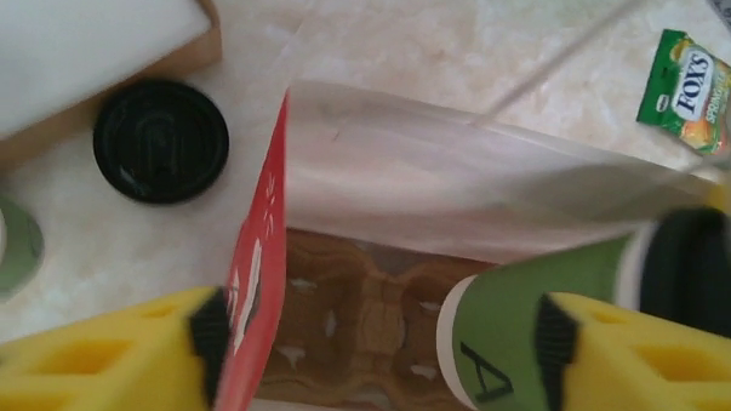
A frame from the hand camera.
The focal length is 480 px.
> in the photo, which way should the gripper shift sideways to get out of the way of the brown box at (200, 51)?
Right
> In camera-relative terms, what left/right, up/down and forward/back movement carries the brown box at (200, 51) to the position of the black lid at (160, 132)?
0.023 m left, 0.063 m down and 0.018 m back
